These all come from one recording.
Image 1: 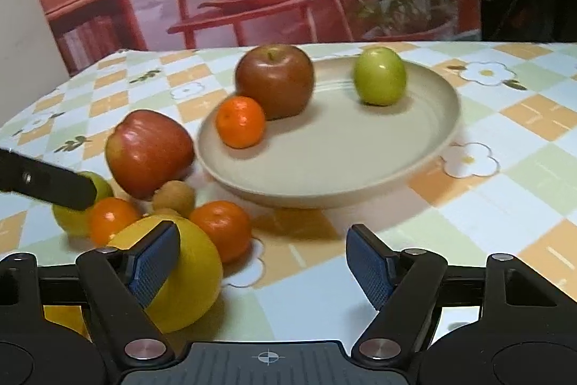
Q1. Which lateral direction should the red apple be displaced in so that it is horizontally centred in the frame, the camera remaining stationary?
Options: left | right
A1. right

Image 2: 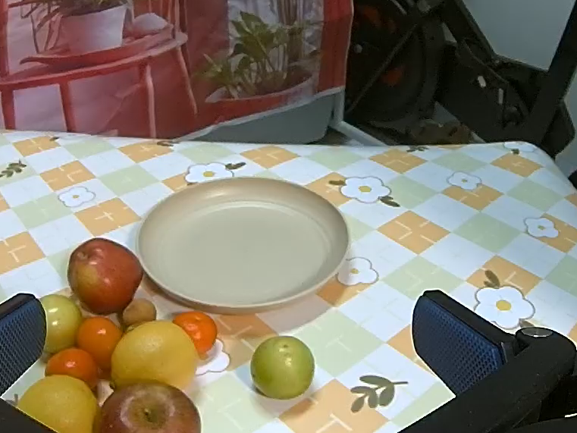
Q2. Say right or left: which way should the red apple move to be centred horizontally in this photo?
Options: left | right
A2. right

